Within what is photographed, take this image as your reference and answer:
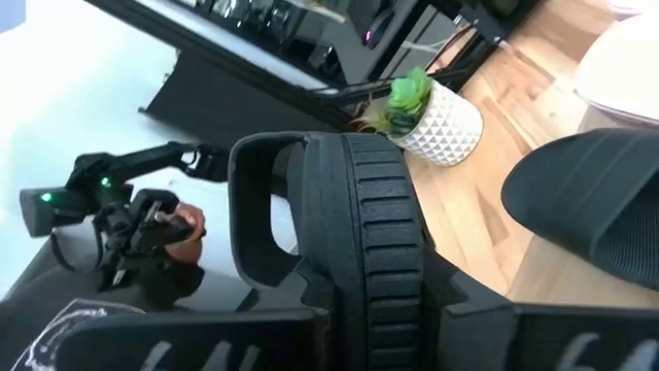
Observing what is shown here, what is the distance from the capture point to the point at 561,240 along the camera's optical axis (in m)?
0.232

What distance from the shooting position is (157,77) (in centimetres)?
325.8

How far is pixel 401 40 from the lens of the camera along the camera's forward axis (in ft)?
3.348

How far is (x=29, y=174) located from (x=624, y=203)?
3378 mm

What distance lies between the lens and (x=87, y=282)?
54.1 centimetres

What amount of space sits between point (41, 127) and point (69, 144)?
8.59 inches

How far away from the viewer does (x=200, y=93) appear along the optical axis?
3158 mm

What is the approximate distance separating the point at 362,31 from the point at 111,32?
125.22 inches

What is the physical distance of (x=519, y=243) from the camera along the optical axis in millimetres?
459

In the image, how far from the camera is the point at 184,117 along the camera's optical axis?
312.9 centimetres

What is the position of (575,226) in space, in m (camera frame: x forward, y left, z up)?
(0.216, -0.156, -0.026)

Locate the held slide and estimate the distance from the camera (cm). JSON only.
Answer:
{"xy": [587, 201], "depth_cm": 21.6}

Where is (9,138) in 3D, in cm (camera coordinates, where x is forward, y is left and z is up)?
(245.0, 241.8, 35.4)

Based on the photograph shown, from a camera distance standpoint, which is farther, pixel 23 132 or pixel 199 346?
pixel 23 132

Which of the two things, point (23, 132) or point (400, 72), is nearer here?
point (400, 72)

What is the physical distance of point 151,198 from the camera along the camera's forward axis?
520 millimetres

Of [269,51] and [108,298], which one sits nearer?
[108,298]

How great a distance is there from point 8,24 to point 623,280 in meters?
4.066
